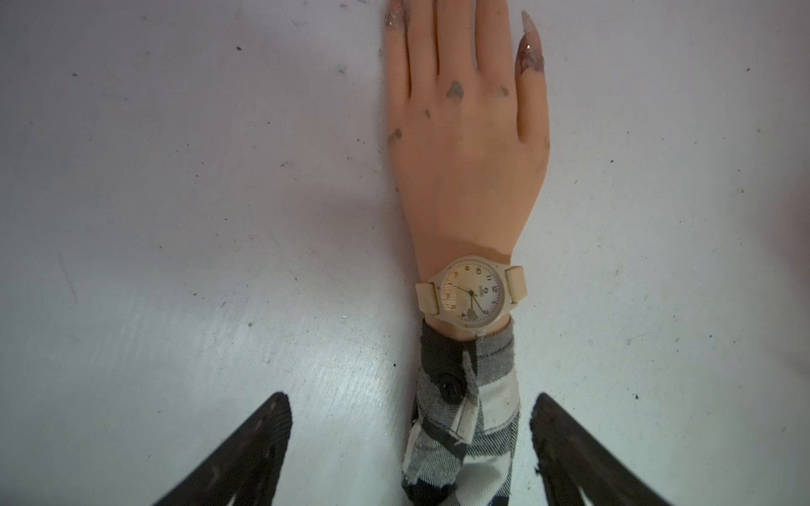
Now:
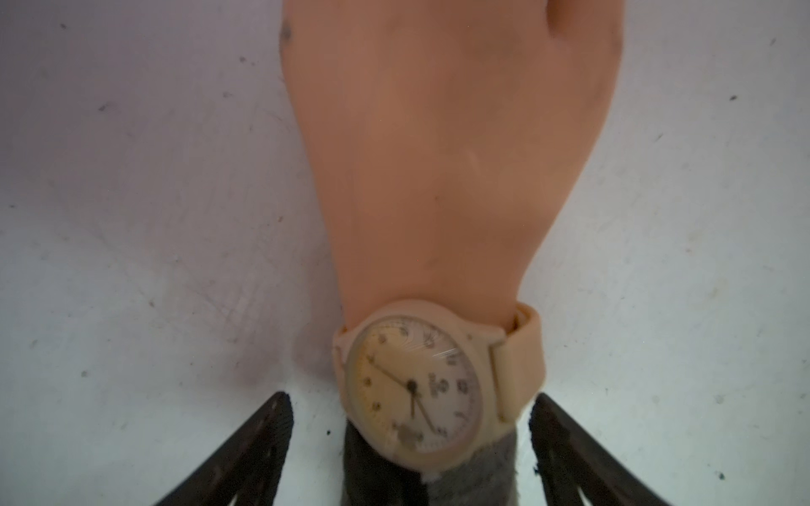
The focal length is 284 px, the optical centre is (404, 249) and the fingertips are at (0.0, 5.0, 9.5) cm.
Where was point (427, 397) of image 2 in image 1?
[478, 296]
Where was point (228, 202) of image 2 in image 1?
[345, 217]
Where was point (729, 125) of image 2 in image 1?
[612, 176]
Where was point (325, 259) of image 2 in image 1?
[396, 252]
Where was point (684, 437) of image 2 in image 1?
[610, 368]
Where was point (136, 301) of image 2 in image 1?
[286, 277]
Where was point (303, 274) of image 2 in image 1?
[384, 260]
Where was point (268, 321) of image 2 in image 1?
[362, 289]
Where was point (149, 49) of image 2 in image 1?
[310, 134]
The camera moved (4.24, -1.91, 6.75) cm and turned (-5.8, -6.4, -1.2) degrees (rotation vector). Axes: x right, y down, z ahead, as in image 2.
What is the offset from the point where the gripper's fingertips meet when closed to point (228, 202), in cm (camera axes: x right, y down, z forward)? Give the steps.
In image 1: (345, 217)
Lens distortion: small
With the camera's turn undone = (345, 217) rotated by (5.8, 6.4, 1.2) degrees = (378, 187)
Shift in x = 378 - 228 = 150 px
Pixels from centre = 378 - 404 = -26 px
Depth = (focal length * move right - pixels from centre * move ahead) / shift = (284 * 4.24 - (-26) * 6.75) / 150 = (1204.16 - (-175.5)) / 150 = 1379.66 / 150 = 9.2 cm
Right of the camera = (x - centre x) * depth / focal length = (228 - 404) * 9.2 / 284 = -5.7 cm
Down from the camera = (y - centre y) * depth / focal length = (202 - 249) * 9.2 / 284 = -1.5 cm
From the fingertips = (right, down, depth) - fingertips = (-5.7, -1.5, 9.2) - (0.0, 5.0, 9.5) = (-5.7, -6.5, -0.3) cm
Between the fingers? no
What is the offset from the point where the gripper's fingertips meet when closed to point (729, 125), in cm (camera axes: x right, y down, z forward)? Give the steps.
In image 1: (612, 176)
Lens distortion: small
With the camera's turn undone = (612, 176) rotated by (5.8, 6.4, 1.2) degrees = (676, 141)
Shift in x = 676 - 729 = -53 px
Pixels from centre = 676 - 404 = 272 px
Depth = (focal length * move right - pixels from centre * move ahead) / shift = (284 * 4.24 - 272 * 6.75) / (-53) = (1204.16 - 1836) / (-53) = -631.84 / (-53) = 11.9 cm
Right of the camera ~ 13.7 cm
Down from the camera ~ -4.9 cm
From the fingertips = (right, down, depth) - fingertips = (13.7, -4.9, 11.9) - (0.0, 5.0, 9.5) = (13.7, -9.9, 2.4) cm
Between the fingers? no
